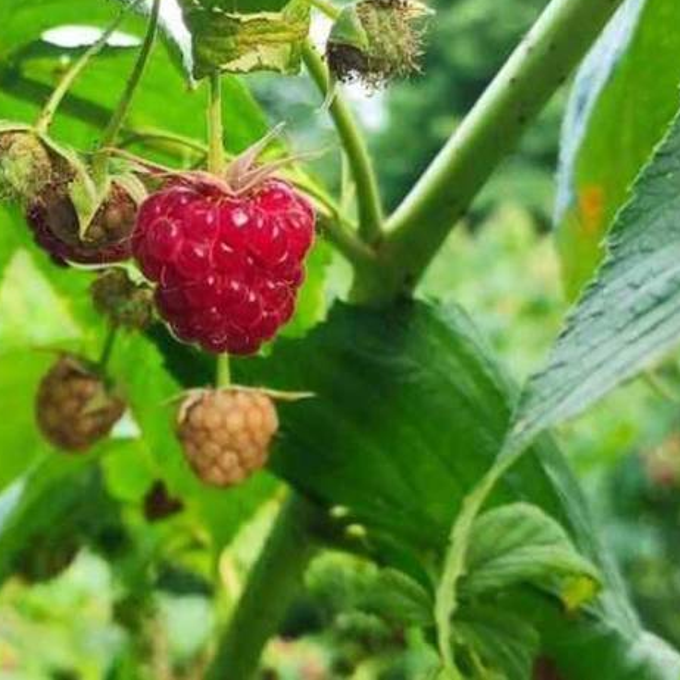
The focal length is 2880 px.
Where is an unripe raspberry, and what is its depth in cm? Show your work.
Location: (225, 431)
Opposite edges: (203, 480), (246, 387)
Size in pixels = sqrt((246 - 203)^2 + (480 - 387)^2) = 102 px
Real size: about 1.2 cm
Distance = focal length * real size / size in pixels = 2880 * 1.2 / 102 = 33.9 cm
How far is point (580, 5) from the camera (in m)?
0.34
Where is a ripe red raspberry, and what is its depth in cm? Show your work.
Location: (224, 258)
Opposite edges: (197, 174), (253, 352)
Size in pixels = sqrt((253 - 197)^2 + (352 - 174)^2) = 187 px
Real size: about 1.9 cm
Distance = focal length * real size / size in pixels = 2880 * 1.9 / 187 = 29.3 cm
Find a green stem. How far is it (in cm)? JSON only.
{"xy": [133, 77], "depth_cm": 28.0}
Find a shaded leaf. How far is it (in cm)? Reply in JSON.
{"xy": [640, 77], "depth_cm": 39.4}
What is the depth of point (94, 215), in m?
0.29
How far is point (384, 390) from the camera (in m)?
0.36
